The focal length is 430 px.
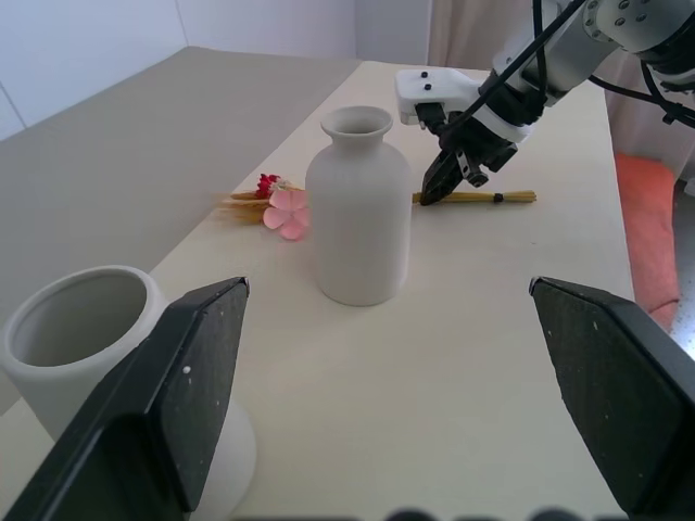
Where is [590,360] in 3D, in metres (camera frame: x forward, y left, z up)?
(0.078, -0.044, -0.018)

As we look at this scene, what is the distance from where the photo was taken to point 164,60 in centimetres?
82.3

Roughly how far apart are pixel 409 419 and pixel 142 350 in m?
0.23

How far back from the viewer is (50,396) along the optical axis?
144 mm

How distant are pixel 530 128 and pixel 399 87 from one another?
4.53 inches

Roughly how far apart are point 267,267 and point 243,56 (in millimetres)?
604

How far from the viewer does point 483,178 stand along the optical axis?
1.271 ft

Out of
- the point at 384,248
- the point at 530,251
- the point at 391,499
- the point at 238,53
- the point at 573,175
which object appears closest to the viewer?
the point at 391,499

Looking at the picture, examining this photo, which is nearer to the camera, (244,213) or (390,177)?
(390,177)

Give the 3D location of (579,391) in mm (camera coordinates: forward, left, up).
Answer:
(83, -45, -25)

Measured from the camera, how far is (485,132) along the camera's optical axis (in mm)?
359

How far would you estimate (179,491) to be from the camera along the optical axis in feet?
0.21

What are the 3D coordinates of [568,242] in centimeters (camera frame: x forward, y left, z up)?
(37.7, -19.5, 1.7)

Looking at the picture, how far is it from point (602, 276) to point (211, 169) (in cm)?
41.4

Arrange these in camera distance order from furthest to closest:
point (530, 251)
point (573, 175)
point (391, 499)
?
point (573, 175) → point (530, 251) → point (391, 499)

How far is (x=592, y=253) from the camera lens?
14.44 inches

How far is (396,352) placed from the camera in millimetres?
302

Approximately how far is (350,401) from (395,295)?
0.319 feet

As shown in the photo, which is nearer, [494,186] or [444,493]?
[444,493]

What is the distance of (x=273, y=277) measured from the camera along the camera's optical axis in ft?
1.19

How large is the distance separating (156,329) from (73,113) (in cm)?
74.3

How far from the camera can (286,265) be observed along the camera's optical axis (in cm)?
37.3

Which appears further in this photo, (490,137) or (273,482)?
(490,137)
